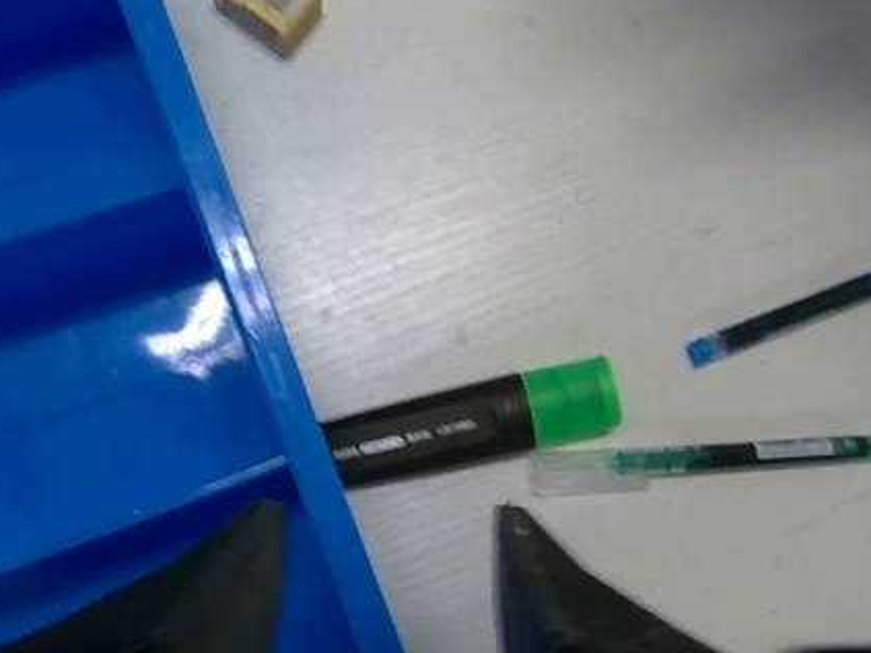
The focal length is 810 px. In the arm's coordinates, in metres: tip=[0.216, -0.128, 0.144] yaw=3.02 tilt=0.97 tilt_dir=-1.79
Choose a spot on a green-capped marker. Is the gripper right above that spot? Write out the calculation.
Green-capped marker: at (472, 419)
Going straight down, the gripper lands at: (365, 514)
Offset right in the image ≈ 0.041 m
Offset up in the image ≈ 0.030 m
Image right, in the arm's axes = (cos(yaw), sin(yaw)) = (cos(3.02), sin(3.02)) = (-0.993, 0.121)
Image up, in the arm's axes = (-sin(yaw), cos(yaw)) = (-0.121, -0.993)
Move = offset right × image right + offset up × image up = 0.041 × (-0.993, 0.121) + 0.030 × (-0.121, -0.993) = (-0.044, -0.025) m
Goal = tip + move = (0.216, -0.128) + (-0.044, -0.025) = (0.172, -0.153) m
Length of the move = √((-0.044)² + (-0.025)²) = 0.051 m
Lined up (within 0.02 m)? 0.051 ≥ 0.02, so no
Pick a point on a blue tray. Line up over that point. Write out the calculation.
Blue tray: at (19, 237)
Going straight down, the gripper lands at: (365, 514)
Offset right in the image ≈ -0.095 m
Offset up in the image ≈ 0.075 m
Image right, in the arm's axes = (cos(yaw), sin(yaw)) = (cos(3.02), sin(3.02)) = (-0.993, 0.121)
Image up, in the arm's axes = (-sin(yaw), cos(yaw)) = (-0.121, -0.993)
Move = offset right × image right + offset up × image up = -0.095 × (-0.993, 0.121) + 0.075 × (-0.121, -0.993) = (0.085, -0.086) m
Goal = tip + move = (0.216, -0.128) + (0.085, -0.086) = (0.301, -0.214) m
Length of the move = √(0.085² + (-0.086)²) = 0.121 m
Already lined up (within 0.02 m)? 0.121 ≥ 0.02, so no
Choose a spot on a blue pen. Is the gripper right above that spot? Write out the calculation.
Blue pen: at (822, 305)
Going straight down, the gripper lands at: (365, 514)
Offset right in the image ≈ 0.175 m
Offset up in the image ≈ 0.075 m
Image right, in the arm's axes = (cos(yaw), sin(yaw)) = (cos(3.02), sin(3.02)) = (-0.993, 0.121)
Image up, in the arm's axes = (-sin(yaw), cos(yaw)) = (-0.121, -0.993)
Move = offset right × image right + offset up × image up = 0.175 × (-0.993, 0.121) + 0.075 × (-0.121, -0.993) = (-0.183, -0.053) m
Goal = tip + move = (0.216, -0.128) + (-0.183, -0.053) = (0.033, -0.181) m
Length of the move = √((-0.183)² + (-0.053)²) = 0.191 m
Lined up (within 0.02 m)? 0.191 ≥ 0.02, so no
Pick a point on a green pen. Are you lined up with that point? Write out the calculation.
Green pen: at (709, 460)
Going straight down, the gripper lands at: (365, 514)
Offset right in the image ≈ 0.130 m
Offset up in the image ≈ 0.017 m
Image right, in the arm's axes = (cos(yaw), sin(yaw)) = (cos(3.02), sin(3.02)) = (-0.993, 0.121)
Image up, in the arm's axes = (-sin(yaw), cos(yaw)) = (-0.121, -0.993)
Move = offset right × image right + offset up × image up = 0.130 × (-0.993, 0.121) + 0.017 × (-0.121, -0.993) = (-0.131, -0.001) m
Goal = tip + move = (0.216, -0.128) + (-0.131, -0.001) = (0.085, -0.129) m
Length of the move = √((-0.131)² + (-0.001)²) = 0.131 m
Lined up (within 0.02 m)? 0.131 ≥ 0.02, so no
